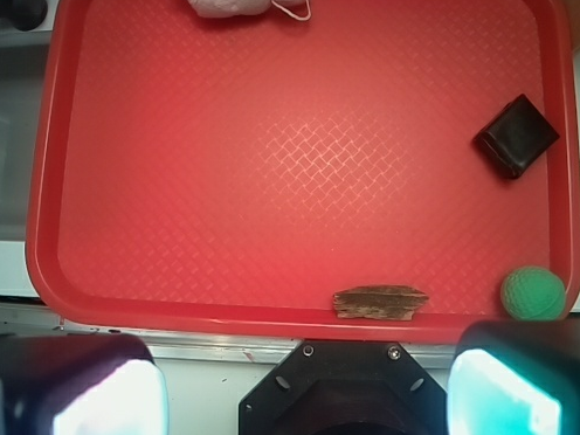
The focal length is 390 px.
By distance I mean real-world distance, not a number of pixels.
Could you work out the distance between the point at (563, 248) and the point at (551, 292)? 4.6 cm
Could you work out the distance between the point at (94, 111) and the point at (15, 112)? 8.0 cm
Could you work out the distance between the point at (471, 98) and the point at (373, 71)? 8.0 cm
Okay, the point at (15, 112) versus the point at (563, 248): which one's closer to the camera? The point at (563, 248)
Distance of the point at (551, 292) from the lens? 24.6 cm
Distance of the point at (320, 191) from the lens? 28.9 cm
